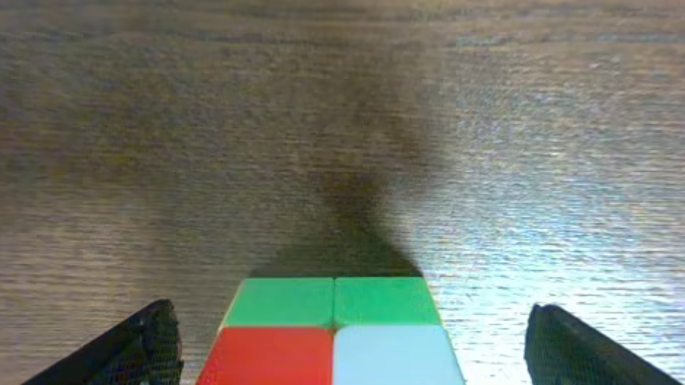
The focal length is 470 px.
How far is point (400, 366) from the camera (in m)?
0.089
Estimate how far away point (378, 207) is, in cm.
12.5
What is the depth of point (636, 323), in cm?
13.4
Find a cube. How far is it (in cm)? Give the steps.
Location: (373, 299)
Edges: (334, 302), (431, 300)
Apparent span = √((431 − 334)² + (302 − 300)²) = 97 px
Real span ≈ 2.3 cm
Depth = focal length × real span / apparent span = 470 × 2.3 / 97 = 11.1 cm
